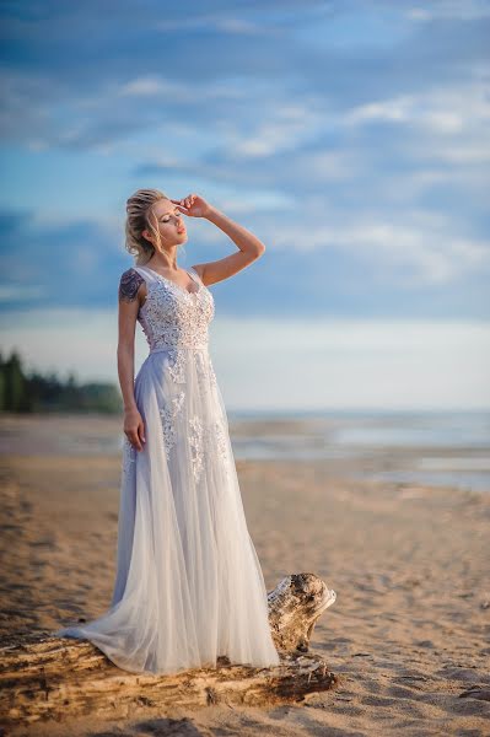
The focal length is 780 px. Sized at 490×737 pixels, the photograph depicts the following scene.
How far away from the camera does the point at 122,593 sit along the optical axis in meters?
4.67

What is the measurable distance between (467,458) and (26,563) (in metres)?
19.2

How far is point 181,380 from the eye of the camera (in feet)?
15.6

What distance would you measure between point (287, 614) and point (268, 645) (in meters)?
0.61

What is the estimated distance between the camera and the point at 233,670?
4637mm

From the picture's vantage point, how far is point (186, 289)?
486cm

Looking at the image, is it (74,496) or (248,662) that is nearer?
(248,662)

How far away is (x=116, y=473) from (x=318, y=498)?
5.34m

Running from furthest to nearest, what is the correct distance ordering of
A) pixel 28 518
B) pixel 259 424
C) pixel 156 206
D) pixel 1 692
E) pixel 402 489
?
pixel 259 424 > pixel 402 489 > pixel 28 518 > pixel 156 206 > pixel 1 692

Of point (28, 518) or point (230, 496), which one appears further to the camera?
point (28, 518)

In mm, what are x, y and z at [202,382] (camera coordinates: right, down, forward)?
(-266, 87, 4832)

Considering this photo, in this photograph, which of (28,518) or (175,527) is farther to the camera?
(28,518)

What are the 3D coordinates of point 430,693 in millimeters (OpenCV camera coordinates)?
(1234, 2162, 5191)

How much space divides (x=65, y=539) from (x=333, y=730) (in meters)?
7.25

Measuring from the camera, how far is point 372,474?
813 inches

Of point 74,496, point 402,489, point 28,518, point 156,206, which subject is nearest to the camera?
point 156,206

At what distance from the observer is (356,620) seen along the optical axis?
7.56 m

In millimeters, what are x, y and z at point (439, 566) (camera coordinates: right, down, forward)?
(2526, 2582, 10156)

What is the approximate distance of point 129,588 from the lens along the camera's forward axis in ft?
14.9

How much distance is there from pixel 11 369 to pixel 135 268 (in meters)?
44.9

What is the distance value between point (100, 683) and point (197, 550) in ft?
2.96

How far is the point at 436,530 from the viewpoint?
1276 cm

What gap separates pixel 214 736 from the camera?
4.15 meters
